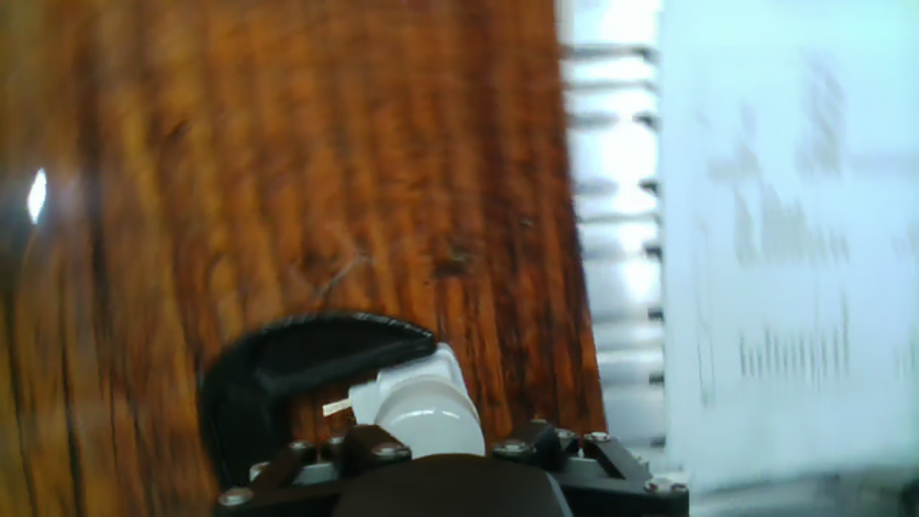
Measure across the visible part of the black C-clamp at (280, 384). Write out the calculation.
Physical size ≈ 12.2 cm
Edges: (202, 440), (378, 316)
Size in the image = √((378 - 202)² + (440 - 316)²) = 215 px
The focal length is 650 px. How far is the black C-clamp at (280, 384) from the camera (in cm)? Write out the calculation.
Distance from the camera = focal length × physical size / size in the image = 650 × 12.2 / 215 = 36.9 cm
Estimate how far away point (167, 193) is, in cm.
36.4
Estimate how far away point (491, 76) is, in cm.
36.8
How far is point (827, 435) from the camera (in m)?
0.39
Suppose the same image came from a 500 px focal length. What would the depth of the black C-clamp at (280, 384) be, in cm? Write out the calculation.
Distance from the camera = focal length × physical size / size in the image = 500 × 12.2 / 215 = 28.4 cm
